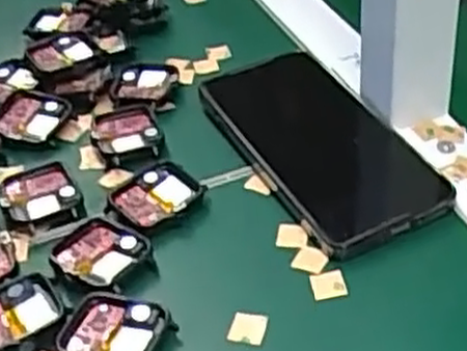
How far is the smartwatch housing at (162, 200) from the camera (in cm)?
43.2
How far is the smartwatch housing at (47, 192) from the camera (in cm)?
43.5
